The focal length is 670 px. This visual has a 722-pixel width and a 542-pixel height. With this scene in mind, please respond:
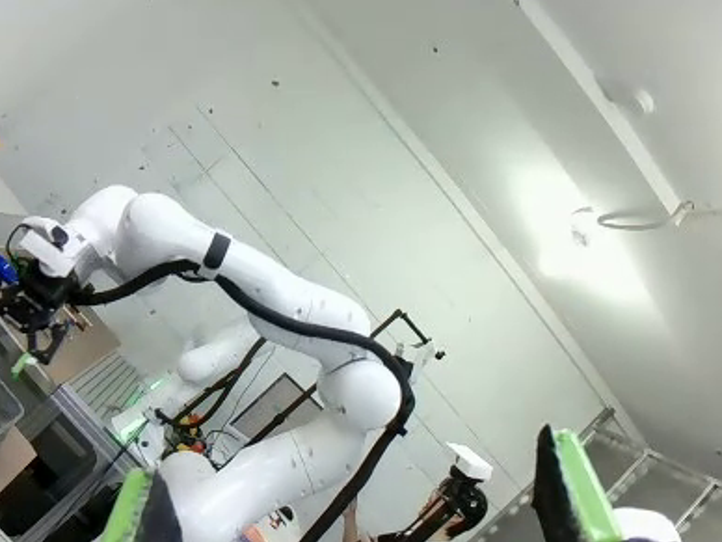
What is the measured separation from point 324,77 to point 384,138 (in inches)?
18.42

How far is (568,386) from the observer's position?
3.883 metres

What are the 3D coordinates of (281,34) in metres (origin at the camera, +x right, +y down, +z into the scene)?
(-0.421, -1.298, 3.525)

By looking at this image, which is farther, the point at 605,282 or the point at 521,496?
the point at 521,496

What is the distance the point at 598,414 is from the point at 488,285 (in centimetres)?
110.0

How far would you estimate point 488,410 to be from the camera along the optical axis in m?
3.793

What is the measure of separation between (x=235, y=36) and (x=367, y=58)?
738 mm

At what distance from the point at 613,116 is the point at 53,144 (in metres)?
2.793

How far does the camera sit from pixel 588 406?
3916mm

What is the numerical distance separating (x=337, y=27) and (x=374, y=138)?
640 mm

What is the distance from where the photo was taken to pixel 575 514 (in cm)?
10.6

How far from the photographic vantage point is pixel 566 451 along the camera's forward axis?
0.410 feet

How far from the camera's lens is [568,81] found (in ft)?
7.152

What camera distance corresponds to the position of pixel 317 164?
3.577m

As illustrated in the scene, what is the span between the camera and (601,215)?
103.06 inches

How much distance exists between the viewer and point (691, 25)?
1543 mm

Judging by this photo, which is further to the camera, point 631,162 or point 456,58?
point 456,58

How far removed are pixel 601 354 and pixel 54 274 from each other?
3.310m

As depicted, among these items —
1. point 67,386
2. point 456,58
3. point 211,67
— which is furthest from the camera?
point 211,67

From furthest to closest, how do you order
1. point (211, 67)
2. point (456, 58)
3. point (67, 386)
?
point (211, 67)
point (456, 58)
point (67, 386)

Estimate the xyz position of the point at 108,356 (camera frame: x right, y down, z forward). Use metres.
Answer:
(-1.044, 0.354, 2.645)

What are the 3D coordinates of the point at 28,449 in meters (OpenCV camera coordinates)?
(-0.601, 0.324, 1.092)
